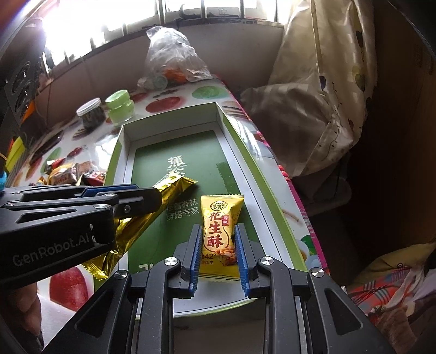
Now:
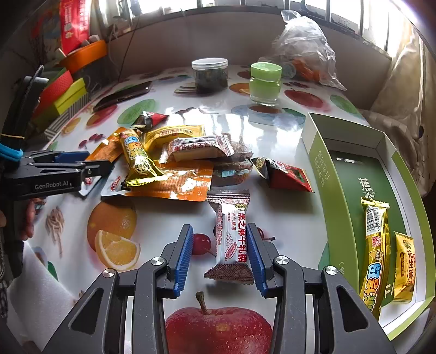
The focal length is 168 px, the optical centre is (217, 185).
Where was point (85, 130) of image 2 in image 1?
[25, 181]
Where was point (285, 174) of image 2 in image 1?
[93, 179]
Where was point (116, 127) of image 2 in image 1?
[39, 176]
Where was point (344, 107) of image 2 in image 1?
[203, 95]
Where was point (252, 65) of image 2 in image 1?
[107, 99]
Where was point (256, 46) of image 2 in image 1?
[140, 69]
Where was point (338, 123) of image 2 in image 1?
[153, 119]
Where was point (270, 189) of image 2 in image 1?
hidden
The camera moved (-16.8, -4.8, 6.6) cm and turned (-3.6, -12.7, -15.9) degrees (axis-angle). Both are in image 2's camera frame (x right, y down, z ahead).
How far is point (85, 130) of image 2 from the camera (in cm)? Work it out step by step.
In image 1: (25, 181)
Lens distortion: too large to triangulate
Depth ≈ 26.0 cm
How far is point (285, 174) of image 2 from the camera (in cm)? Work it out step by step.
In image 1: (93, 179)
Lens distortion: too large to triangulate
Depth ≈ 13.5 cm
